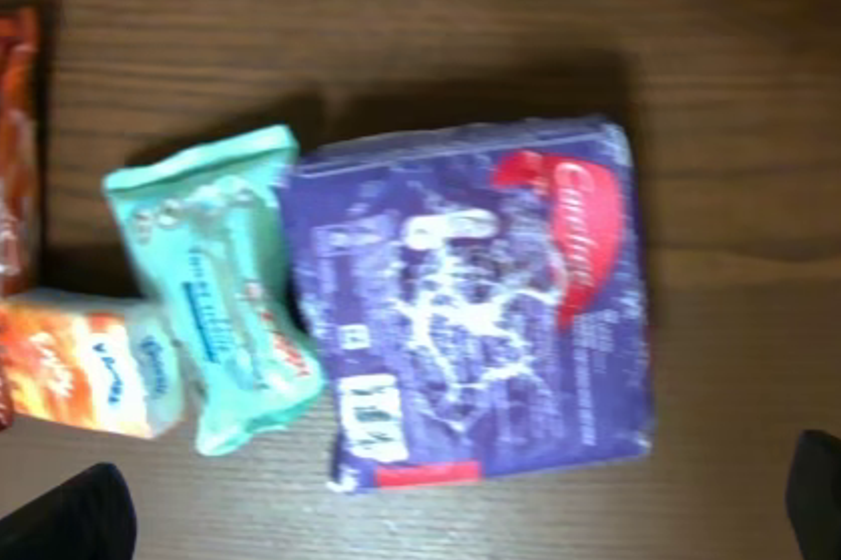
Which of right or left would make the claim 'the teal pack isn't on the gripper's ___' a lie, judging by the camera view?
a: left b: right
a
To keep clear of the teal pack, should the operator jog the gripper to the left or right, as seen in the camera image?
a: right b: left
a
